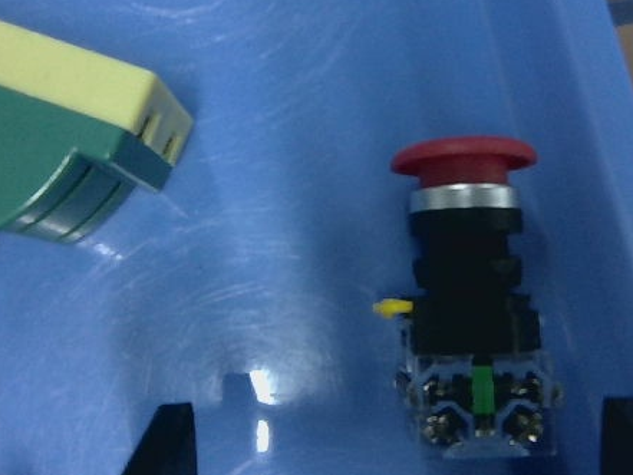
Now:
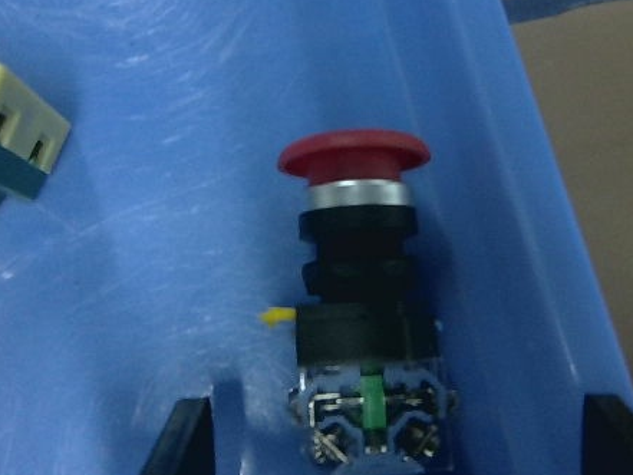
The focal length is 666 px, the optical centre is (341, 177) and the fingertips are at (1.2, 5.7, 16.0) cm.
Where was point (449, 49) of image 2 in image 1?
[556, 56]
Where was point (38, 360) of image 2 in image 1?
[166, 337]
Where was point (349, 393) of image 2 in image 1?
[461, 380]
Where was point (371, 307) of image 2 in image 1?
[480, 303]
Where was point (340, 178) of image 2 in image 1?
[452, 182]
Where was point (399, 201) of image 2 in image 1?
[507, 204]
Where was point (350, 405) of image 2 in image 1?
[462, 391]
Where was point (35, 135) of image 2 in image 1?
[168, 133]
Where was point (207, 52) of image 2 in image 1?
[318, 52]
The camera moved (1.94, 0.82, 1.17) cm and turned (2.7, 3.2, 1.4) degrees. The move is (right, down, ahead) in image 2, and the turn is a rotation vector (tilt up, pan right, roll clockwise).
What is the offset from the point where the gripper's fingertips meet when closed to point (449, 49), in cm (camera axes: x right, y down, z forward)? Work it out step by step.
Match in image 1: (556, 56)
Lens distortion: small
With the camera's turn undone = (556, 56) rotated by (-2.7, -3.2, -1.4) degrees = (512, 85)
Disparity in x = 512 - 449 = 63 px
Pixels from centre = 512 - 341 = 171 px
Depth = (focal length * move right - pixels from centre * move ahead) / disparity = (666 * 1.94 - 171 * 1.17) / 63 = (1292.04 - 200.07) / 63 = 1091.97 / 63 = 17.3 cm
Right of the camera = (x - centre x) * depth / focal length = (449 - 341) * 17.3 / 666 = 2.8 cm
Down from the camera = (y - centre y) * depth / focal length = (49 - 177) * 17.3 / 666 = -3.3 cm
From the fingertips = (right, down, depth) - fingertips = (2.8, -3.3, 17.3) - (1.2, 5.7, 16.0) = (1.6, -9.0, 1.3) cm
Is that point where the fingertips would close? no
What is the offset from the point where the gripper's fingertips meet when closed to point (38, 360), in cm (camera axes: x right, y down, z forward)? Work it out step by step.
Match in image 1: (166, 337)
Lens distortion: small
With the camera's turn undone = (166, 337) rotated by (-2.7, -3.2, -1.4) degrees = (128, 378)
Disparity in x = 128 - 38 = 90 px
Pixels from centre = 128 - 341 = -213 px
Depth = (focal length * move right - pixels from centre * move ahead) / disparity = (666 * 1.94 - (-213) * 1.17) / 90 = (1292.04 - (-249.21)) / 90 = 1541.25 / 90 = 17.1 cm
Right of the camera = (x - centre x) * depth / focal length = (38 - 341) * 17.1 / 666 = -7.8 cm
Down from the camera = (y - centre y) * depth / focal length = (360 - 177) * 17.1 / 666 = 4.7 cm
From the fingertips = (right, down, depth) - fingertips = (-7.8, 4.7, 17.1) - (1.2, 5.7, 16.0) = (-9.0, -1.0, 1.1) cm
Is that point where the fingertips would close? no
